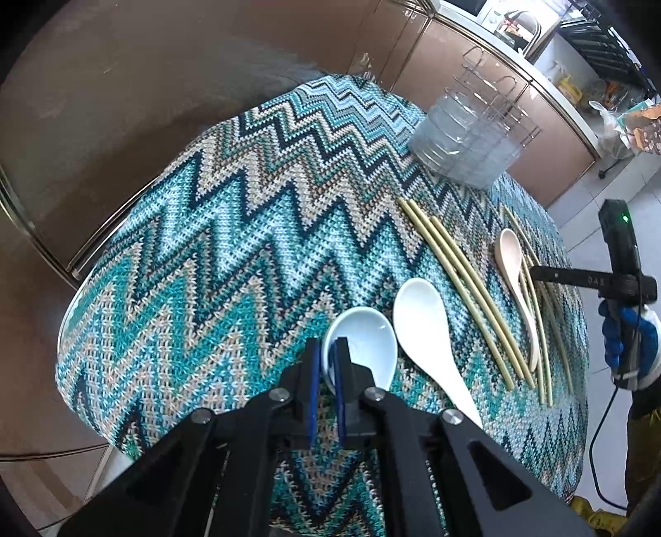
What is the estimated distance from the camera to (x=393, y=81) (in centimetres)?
77.2

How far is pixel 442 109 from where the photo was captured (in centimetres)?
20.4

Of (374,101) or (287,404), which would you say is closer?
(287,404)

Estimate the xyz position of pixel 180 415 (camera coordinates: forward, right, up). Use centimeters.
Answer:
(9.4, -7.0, -6.6)

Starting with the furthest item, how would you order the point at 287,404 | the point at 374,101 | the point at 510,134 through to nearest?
1. the point at 374,101
2. the point at 510,134
3. the point at 287,404

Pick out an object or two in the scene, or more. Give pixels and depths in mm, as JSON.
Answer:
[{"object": "white spoon", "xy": [419, 314], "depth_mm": 145}, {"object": "light blue ceramic spoon", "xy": [366, 339], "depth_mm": 127}, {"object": "zigzag tablecloth", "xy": [215, 248], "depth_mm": 138}]

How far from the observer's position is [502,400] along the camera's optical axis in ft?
0.491

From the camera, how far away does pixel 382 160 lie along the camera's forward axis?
0.238 metres

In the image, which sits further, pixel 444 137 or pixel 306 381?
pixel 444 137

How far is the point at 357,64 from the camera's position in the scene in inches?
15.59

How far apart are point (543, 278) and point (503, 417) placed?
17.1 cm

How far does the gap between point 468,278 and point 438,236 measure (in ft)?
0.146

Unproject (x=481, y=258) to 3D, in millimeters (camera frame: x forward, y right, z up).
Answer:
(217, 153, 19)

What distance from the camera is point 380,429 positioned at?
64 millimetres

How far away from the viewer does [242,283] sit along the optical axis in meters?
0.134

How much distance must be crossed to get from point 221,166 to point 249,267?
90mm

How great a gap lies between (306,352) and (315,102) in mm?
288

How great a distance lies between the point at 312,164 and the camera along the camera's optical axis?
0.654 ft
